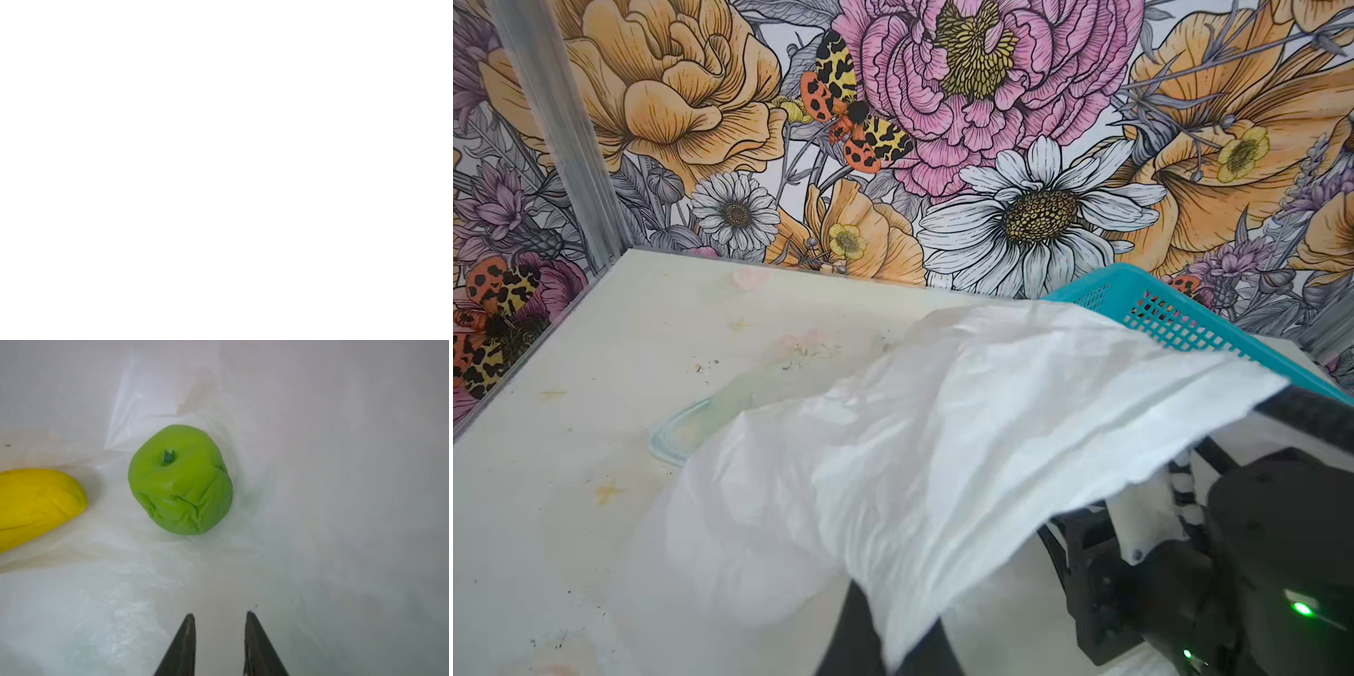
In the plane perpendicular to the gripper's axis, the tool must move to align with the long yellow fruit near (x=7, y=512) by 15.6 centimeters left and 2.3 centimeters up.
